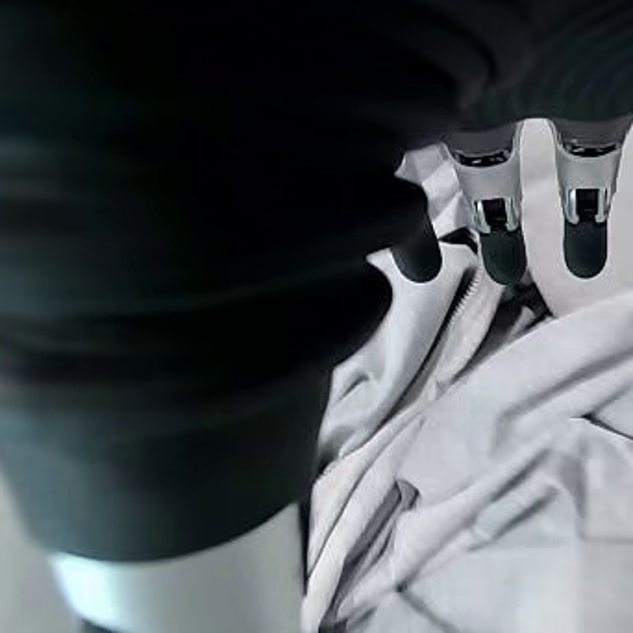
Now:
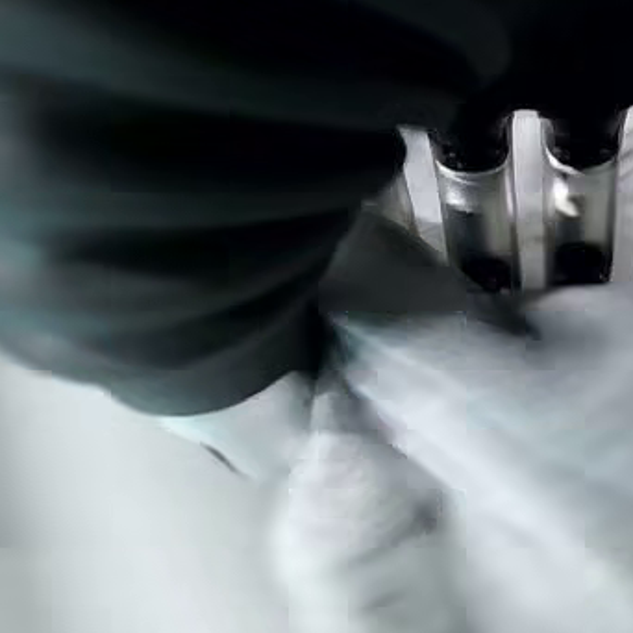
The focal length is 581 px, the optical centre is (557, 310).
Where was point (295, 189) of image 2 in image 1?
on the gripper
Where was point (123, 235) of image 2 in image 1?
on the gripper
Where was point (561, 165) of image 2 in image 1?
on the gripper
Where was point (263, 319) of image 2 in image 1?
on the gripper
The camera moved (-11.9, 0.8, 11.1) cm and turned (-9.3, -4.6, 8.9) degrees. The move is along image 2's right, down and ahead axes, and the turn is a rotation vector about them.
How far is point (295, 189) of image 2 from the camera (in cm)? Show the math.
In image 1: it moves with the camera, so can't triangulate
Estimated depth ≈ 5.2 cm
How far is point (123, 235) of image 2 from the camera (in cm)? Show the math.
In image 1: it moves with the camera, so can't triangulate
Estimated depth ≈ 5.2 cm
